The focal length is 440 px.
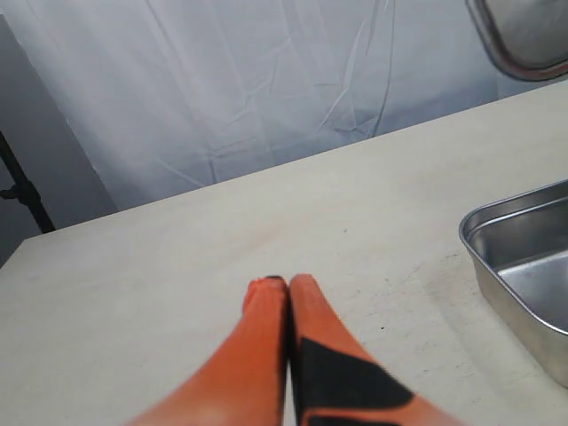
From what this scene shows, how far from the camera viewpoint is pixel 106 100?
0.701 metres

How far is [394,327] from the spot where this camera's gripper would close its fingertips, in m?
0.264

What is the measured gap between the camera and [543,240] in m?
0.371

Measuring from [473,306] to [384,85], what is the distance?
456mm

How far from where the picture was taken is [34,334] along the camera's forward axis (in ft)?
1.581

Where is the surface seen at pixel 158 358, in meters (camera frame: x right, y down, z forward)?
(-0.112, 0.149, 0.398)

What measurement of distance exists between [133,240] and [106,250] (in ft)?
0.128

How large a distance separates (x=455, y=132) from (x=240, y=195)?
0.324 m

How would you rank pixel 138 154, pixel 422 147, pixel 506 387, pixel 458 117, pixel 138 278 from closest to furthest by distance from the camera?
pixel 506 387, pixel 138 278, pixel 422 147, pixel 458 117, pixel 138 154

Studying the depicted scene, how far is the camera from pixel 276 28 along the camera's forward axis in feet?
2.187

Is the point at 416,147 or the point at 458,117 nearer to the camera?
the point at 416,147

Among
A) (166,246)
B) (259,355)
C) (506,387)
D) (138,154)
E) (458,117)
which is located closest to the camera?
(259,355)

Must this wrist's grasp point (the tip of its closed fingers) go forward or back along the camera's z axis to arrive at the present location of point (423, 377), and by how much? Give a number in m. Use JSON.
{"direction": "forward", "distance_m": 0.191}

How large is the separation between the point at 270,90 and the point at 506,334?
50.5 cm

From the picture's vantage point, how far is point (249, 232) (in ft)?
1.781

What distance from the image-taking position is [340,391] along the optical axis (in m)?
0.066

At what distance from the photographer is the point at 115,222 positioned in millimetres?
678

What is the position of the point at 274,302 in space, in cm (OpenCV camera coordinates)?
(-0.2, 2.5, 9.9)

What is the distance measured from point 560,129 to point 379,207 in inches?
10.40

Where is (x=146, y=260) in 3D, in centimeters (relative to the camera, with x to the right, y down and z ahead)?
(-17.1, 8.5, 55.3)

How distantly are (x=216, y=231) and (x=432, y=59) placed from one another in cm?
44.6

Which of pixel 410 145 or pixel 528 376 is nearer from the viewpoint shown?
pixel 528 376

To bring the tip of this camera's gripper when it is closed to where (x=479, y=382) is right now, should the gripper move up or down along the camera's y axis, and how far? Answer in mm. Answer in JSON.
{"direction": "down", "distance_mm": 95}

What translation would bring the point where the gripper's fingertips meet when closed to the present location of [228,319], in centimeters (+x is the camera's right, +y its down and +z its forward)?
(-5.3, 8.8, 29.8)

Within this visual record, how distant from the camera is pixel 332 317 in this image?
9.3cm

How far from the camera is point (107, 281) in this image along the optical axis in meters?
0.534

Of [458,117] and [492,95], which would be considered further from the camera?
[492,95]
